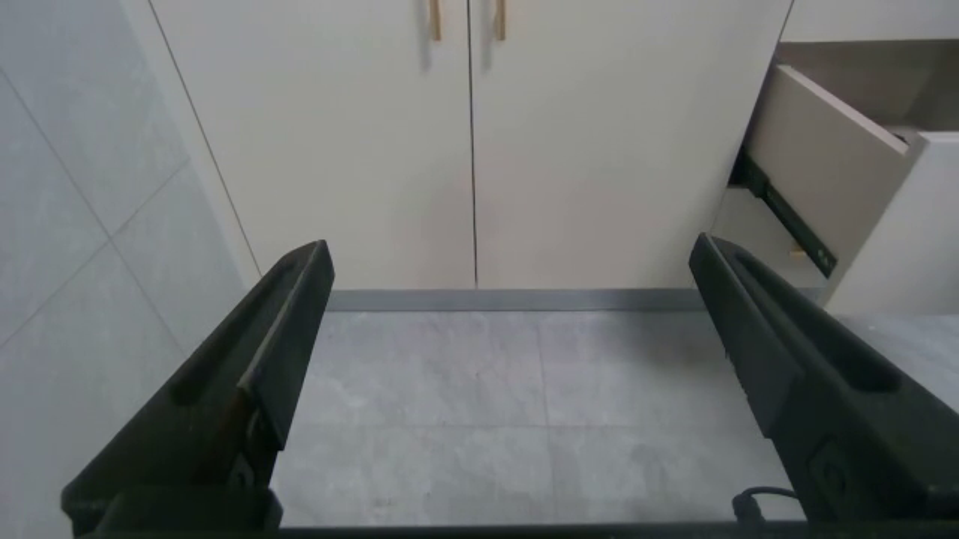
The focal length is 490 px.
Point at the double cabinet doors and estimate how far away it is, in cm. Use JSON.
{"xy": [480, 135], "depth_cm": 74.0}
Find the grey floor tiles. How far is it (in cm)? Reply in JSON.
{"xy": [495, 390], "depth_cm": 90.4}
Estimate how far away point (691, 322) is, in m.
1.03
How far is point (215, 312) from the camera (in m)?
0.82
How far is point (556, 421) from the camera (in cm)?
85.0
